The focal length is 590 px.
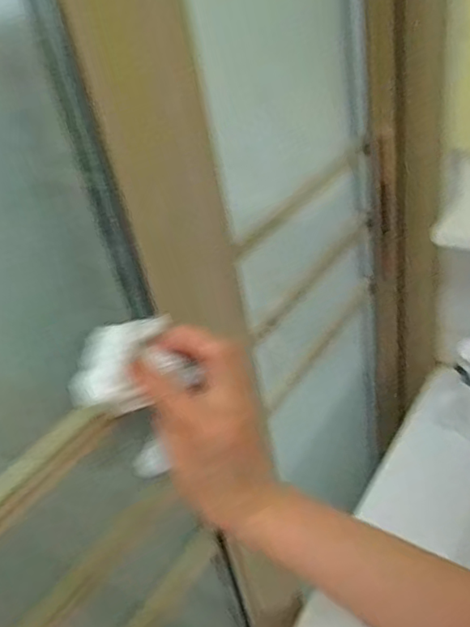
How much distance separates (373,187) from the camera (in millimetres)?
745

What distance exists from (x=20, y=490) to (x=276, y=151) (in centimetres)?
58.2

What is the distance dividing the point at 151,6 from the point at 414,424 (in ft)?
2.564

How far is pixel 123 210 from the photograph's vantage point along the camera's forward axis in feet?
1.188

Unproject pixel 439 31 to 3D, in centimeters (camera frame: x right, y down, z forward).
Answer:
(24.6, -33.8, 68.7)

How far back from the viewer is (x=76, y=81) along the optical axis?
1.098ft

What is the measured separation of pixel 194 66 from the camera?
35.8cm

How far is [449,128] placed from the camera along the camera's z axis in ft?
2.420

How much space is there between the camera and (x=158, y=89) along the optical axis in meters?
0.347

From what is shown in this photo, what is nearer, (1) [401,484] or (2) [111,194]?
(2) [111,194]

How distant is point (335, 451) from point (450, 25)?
63.1 centimetres

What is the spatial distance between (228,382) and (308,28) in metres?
0.484

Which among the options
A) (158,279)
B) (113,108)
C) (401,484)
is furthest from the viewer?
(401,484)

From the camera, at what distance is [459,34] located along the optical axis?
66.6cm

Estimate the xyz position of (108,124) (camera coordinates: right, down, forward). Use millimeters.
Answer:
(-70, -107, 344)

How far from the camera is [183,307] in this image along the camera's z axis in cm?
38.3

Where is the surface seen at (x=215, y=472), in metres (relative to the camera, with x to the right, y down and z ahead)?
(-0.011, 0.101, 0.377)

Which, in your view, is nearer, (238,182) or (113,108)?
(113,108)

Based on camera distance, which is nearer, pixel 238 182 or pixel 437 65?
pixel 437 65

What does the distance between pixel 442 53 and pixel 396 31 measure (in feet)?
0.215

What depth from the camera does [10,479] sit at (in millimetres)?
343

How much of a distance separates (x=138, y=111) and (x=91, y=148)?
3.4 centimetres

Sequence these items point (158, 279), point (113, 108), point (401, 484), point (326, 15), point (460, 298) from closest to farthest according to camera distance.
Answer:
point (113, 108)
point (158, 279)
point (326, 15)
point (460, 298)
point (401, 484)
